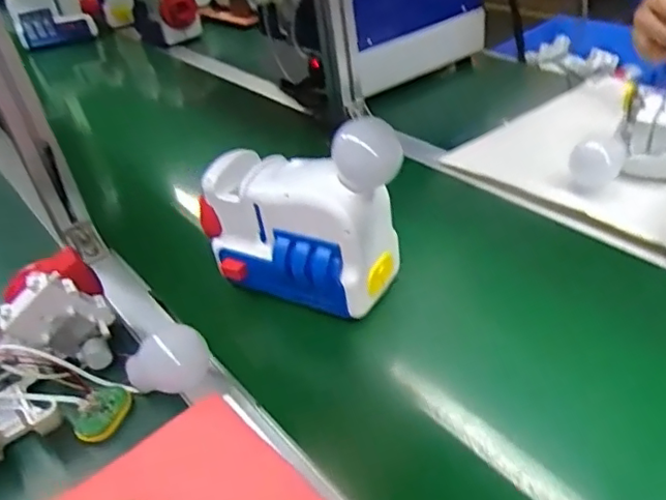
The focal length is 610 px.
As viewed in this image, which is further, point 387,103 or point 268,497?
point 387,103

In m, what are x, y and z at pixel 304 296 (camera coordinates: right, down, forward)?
(-0.028, 0.046, 0.608)

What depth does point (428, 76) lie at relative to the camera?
3.491ft

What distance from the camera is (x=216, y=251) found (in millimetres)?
651

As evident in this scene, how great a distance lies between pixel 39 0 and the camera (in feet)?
4.160

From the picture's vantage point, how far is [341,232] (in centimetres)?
54.9

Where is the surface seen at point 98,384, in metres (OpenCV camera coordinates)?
(-0.214, 0.123, 0.562)

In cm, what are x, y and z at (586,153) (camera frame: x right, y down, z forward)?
(30.1, -11.4, 71.1)

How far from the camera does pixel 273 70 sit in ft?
4.687

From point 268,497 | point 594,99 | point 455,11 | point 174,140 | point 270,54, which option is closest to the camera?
point 268,497

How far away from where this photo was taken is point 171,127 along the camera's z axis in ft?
5.529

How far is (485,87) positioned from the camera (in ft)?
3.634

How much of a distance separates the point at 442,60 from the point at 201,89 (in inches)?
26.04

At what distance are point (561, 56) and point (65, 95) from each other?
1251mm

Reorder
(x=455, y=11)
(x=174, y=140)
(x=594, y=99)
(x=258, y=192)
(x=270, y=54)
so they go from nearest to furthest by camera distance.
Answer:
(x=258, y=192), (x=594, y=99), (x=455, y=11), (x=270, y=54), (x=174, y=140)

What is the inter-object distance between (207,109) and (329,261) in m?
1.102

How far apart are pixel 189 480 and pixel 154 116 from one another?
4.472 ft

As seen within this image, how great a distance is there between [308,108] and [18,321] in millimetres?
633

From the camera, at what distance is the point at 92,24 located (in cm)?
137.2

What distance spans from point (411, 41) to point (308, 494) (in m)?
0.767

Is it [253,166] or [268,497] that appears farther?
[253,166]

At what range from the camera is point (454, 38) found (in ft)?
3.387
